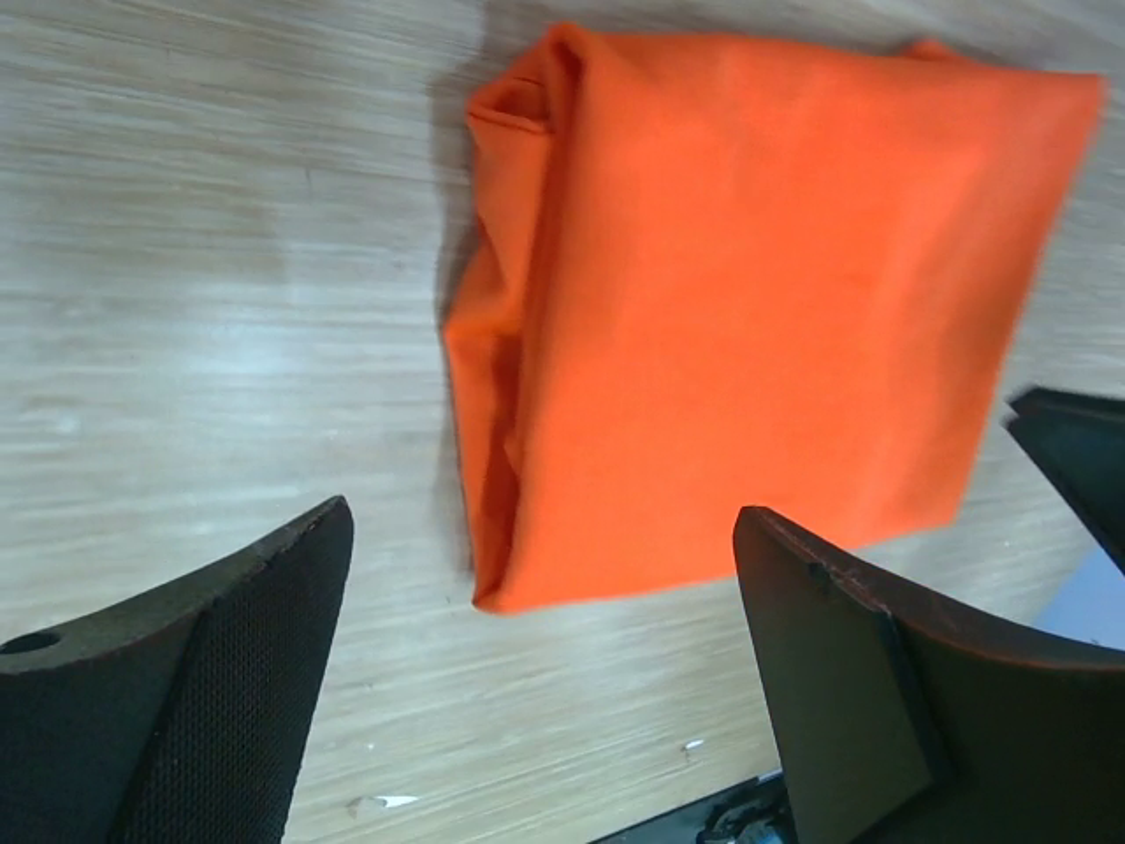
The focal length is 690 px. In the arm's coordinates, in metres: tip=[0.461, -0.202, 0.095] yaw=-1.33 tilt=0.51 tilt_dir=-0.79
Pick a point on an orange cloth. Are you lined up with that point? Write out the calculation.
Orange cloth: pixel (747, 276)
Spot straight below the gripper: (435, 347)
Gap right in the image ≈ 0.089 m
Gap up in the image ≈ 0.018 m
Image right, in the arm's axes = (cos(yaw), sin(yaw)) = (cos(-1.33), sin(-1.33)) = (0.238, -0.971)
Image up, in the arm's axes = (-sin(yaw), cos(yaw)) = (0.971, 0.238)
Move = gap right × image right + gap up × image up = 0.089 × (0.238, -0.971) + 0.018 × (0.971, 0.238) = (0.039, -0.082) m
New position = tip + move = (0.461, -0.202) + (0.039, -0.082) = (0.500, -0.284) m
Distance to move = √(0.039² + (-0.082)²) = 0.091 m
Lined up (within 0.02 m)? 0.091 ≥ 0.02, so no
